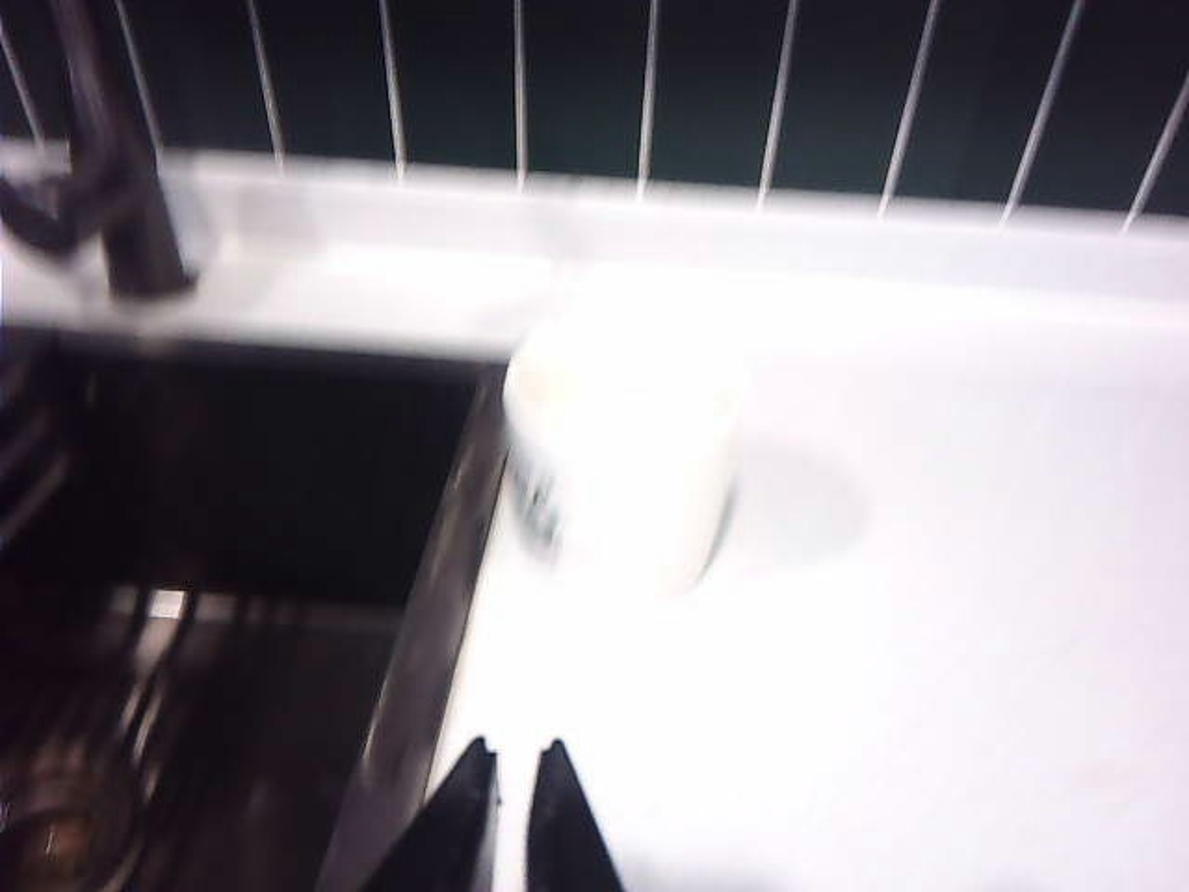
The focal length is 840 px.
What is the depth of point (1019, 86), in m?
0.49
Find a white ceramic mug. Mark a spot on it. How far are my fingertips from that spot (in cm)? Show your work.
Where the fingertips would meet: pixel (526, 772), depth: about 9.6 cm
White ceramic mug: pixel (614, 400), depth: about 35.5 cm
Forward = object depth - fingertip depth = 35.5 - 9.6 = 25.9 cm
Right of the fingertips: about 1.3 cm
Down from the fingertips: about -5.5 cm
Total distance = sqrt(forward^2 + right^2 + down^2) = sqrt(25.9^2 + 1.3^2 + (-5.5)^2) = 26.5 cm
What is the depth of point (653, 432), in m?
0.30
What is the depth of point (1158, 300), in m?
0.55
